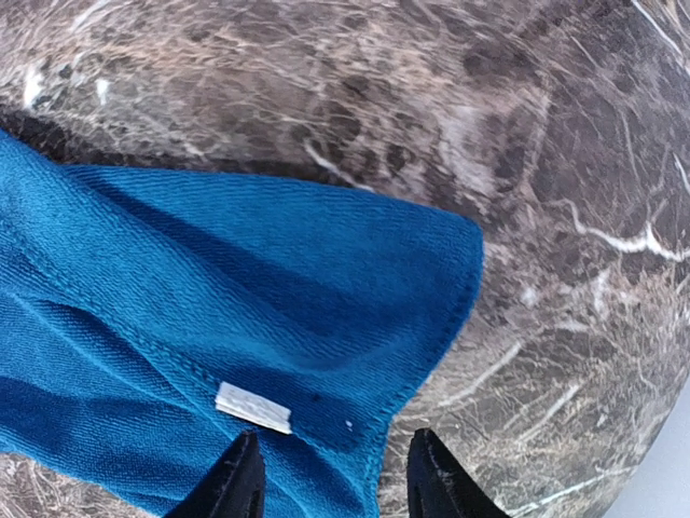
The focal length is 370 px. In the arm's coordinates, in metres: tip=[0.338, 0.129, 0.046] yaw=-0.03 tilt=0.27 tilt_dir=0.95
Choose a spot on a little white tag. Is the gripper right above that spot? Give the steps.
Little white tag: pixel (235, 401)
Going straight down, the gripper lands at: (325, 401)
Offset right in the image ≈ -0.028 m
Offset up in the image ≈ 0.005 m
Image right, in the arm's axes = (cos(yaw), sin(yaw)) = (cos(-0.03), sin(-0.03)) = (1.000, -0.030)
Image up, in the arm's axes = (-sin(yaw), cos(yaw)) = (0.030, 1.000)
Move = offset right × image right + offset up × image up = -0.028 × (1.000, -0.030) + 0.005 × (0.030, 1.000) = (-0.028, 0.006) m
Goal = tip + move = (0.338, 0.129) + (-0.028, 0.006) = (0.310, 0.135) m
Length of the move = √((-0.028)² + 0.006²) = 0.029 m
Lined up (within 0.02 m)? 0.029 ≥ 0.02, so no
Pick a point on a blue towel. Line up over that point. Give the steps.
Blue towel: pixel (154, 286)
Going straight down, the gripper lands at: (325, 401)
Offset right in the image ≈ -0.048 m
Offset up in the image ≈ 0.044 m
Image right, in the arm's axes = (cos(yaw), sin(yaw)) = (cos(-0.03), sin(-0.03)) = (1.000, -0.030)
Image up, in the arm's axes = (-sin(yaw), cos(yaw)) = (0.030, 1.000)
Move = offset right × image right + offset up × image up = -0.048 × (1.000, -0.030) + 0.044 × (0.030, 1.000) = (-0.047, 0.045) m
Goal = tip + move = (0.338, 0.129) + (-0.047, 0.045) = (0.291, 0.174) m
Length of the move = √((-0.047)² + 0.045²) = 0.065 m
Lined up before the move (within 0.02 m)? 0.065 ≥ 0.02, so no
